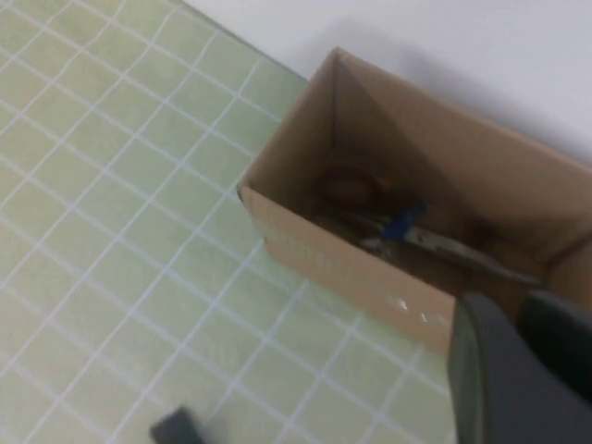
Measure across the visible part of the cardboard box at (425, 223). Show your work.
Real size ≈ 15.6 cm
Opposite edges: (380, 318), (477, 117)
Size in pixels = √((477 − 380)² + (318 − 117)²) = 223 px
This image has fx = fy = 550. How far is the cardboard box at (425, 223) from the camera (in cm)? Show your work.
Depth = focal length × real size ÷ size in pixels = 550 × 15.6 ÷ 223 = 38.5 cm
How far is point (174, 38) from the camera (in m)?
0.513
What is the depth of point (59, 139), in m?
0.480
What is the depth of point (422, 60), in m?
0.374
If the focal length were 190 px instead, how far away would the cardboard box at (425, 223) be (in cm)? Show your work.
Depth = focal length × real size ÷ size in pixels = 190 × 15.6 ÷ 223 = 13.3 cm
